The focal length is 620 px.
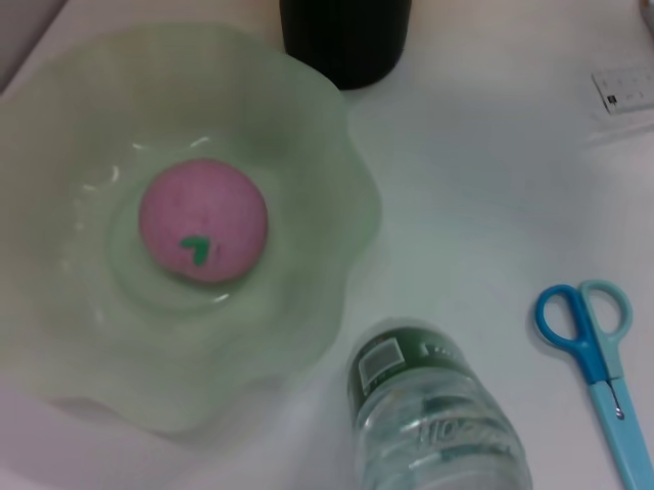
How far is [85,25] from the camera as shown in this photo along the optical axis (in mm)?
424

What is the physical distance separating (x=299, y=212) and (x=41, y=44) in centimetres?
21.5

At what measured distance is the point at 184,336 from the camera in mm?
349

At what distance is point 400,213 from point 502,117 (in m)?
0.092

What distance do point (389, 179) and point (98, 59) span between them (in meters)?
0.180

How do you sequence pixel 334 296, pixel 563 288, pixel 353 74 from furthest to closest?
pixel 353 74 → pixel 563 288 → pixel 334 296

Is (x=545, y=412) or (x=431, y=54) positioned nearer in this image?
(x=545, y=412)

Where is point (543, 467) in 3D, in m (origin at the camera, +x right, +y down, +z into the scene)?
(0.114, 0.113, 0.322)

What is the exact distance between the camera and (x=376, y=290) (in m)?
0.356

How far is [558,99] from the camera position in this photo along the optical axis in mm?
395

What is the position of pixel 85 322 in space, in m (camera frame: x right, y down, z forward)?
(-0.129, 0.041, 0.345)

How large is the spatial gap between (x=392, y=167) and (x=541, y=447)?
0.177 metres

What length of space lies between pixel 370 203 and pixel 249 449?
14.4 cm

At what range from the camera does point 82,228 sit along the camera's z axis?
1.211ft

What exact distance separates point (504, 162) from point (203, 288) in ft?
0.642

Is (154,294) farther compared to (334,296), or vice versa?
(154,294)

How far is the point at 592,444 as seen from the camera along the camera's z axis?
0.325 metres

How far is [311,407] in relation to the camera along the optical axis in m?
0.335

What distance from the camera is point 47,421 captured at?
1.107 feet

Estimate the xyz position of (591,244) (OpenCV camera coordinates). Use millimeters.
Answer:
(156, -2, 362)

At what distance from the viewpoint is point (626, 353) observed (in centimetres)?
34.0

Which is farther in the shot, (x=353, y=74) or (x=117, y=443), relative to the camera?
(x=353, y=74)

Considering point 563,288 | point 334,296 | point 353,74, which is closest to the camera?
point 334,296
